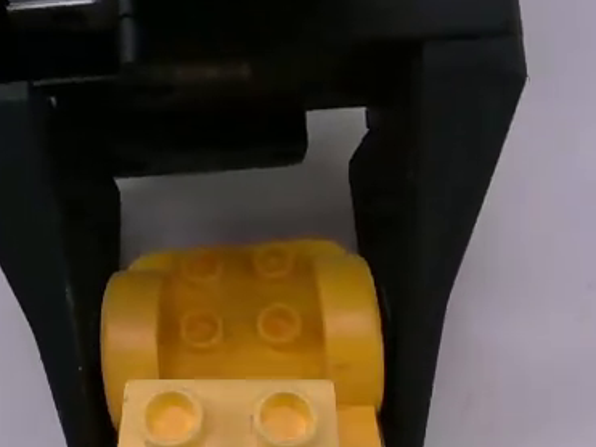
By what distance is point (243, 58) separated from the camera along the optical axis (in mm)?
107

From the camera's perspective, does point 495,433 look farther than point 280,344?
Yes

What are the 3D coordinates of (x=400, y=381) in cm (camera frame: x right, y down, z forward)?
(2.0, 3.1, 12.2)

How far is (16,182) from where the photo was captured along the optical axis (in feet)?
0.340

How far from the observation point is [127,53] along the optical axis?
10.4 centimetres

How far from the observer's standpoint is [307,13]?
0.107 metres

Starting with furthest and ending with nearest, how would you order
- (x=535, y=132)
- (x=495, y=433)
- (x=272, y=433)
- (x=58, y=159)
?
(x=535, y=132)
(x=495, y=433)
(x=58, y=159)
(x=272, y=433)

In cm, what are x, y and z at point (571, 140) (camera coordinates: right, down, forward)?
(7.8, -2.3, 19.5)

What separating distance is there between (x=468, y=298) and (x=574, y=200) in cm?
4.5

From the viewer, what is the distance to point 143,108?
130 millimetres

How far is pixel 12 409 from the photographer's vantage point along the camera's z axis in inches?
5.53

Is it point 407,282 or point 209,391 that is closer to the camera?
point 209,391

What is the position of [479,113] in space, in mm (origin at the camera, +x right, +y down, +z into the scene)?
(30, -18, 112)

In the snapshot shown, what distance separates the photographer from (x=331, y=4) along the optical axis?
0.354ft

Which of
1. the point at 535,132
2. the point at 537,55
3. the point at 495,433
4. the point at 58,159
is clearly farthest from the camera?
the point at 537,55

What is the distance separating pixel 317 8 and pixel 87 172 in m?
0.055

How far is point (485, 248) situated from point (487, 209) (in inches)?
0.51

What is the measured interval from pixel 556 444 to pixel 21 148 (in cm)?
12.4

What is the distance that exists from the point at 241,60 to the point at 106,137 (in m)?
0.044

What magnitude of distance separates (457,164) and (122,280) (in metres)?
0.064

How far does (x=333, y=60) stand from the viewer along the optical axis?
0.367 feet

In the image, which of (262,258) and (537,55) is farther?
(537,55)

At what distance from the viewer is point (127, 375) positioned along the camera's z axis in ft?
0.354
